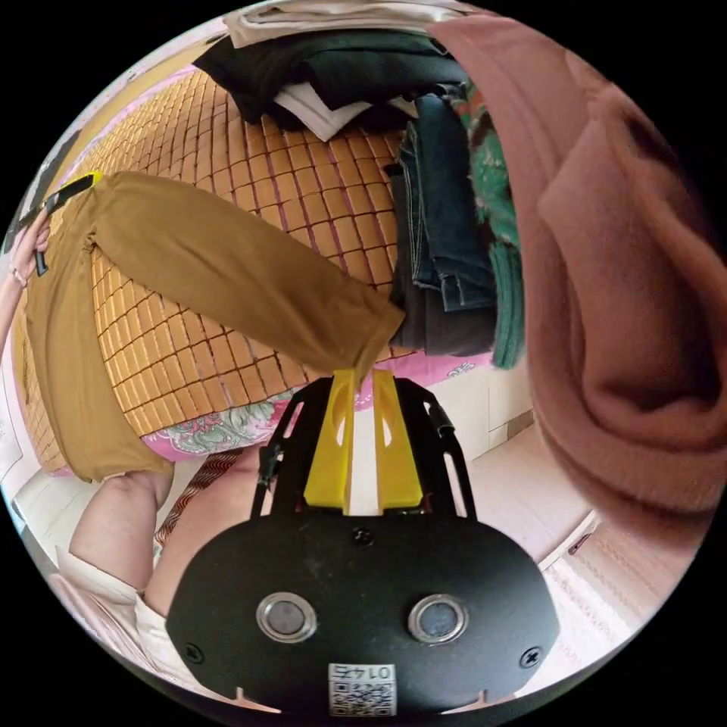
Query: Looking at this photo, what's the depth of the point at 391,216 (cm)? Leave out the unit.
Result: 18.3
Query: How far from the point at 274,234 is the point at 425,314 (cm)? Leave out the unit.
Result: 16.2
Query: Work out how far the point at 274,234 is from the camera's viewpoint. In cm, please. Leave out the unit.
Result: 17.0
Query: So how far is the point at 389,228 from the point at 249,192 (cm)? Leave out the unit.
Result: 15.3
Query: please estimate depth for the point at 539,482
In cm, please. Leave out the unit.
Result: 65.0
Query: Find the depth of the point at 441,213. In cm, please. Leave out the unit.
Result: 11.3
Query: How far is the point at 249,192 from where the picture was taken (cm)? Leave out the unit.
Result: 15.5
